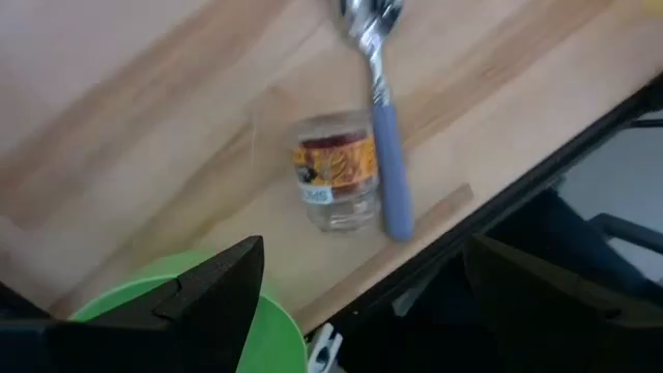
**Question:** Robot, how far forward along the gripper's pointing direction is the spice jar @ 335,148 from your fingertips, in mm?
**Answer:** 56 mm along the approach axis.

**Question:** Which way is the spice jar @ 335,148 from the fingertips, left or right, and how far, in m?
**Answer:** 0.010 m left.

